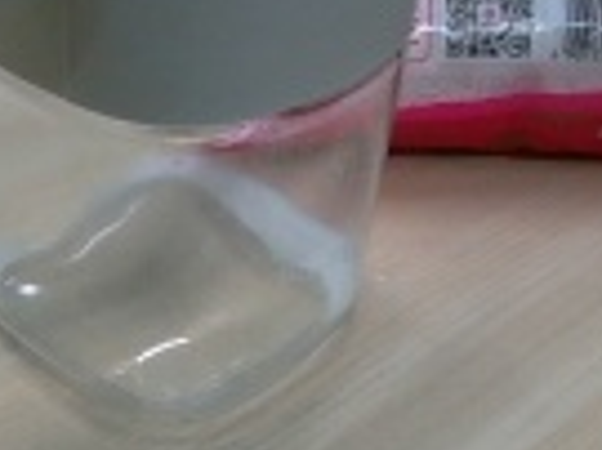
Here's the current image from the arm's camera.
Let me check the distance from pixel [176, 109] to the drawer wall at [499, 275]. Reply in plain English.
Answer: I can't spot any drawer wall.
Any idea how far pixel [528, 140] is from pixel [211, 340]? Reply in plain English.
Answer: Looks like 0.115 meters.
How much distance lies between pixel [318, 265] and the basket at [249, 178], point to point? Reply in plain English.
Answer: The camera can't see the basket from here.
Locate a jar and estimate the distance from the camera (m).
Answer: [185, 91], 0.141 meters
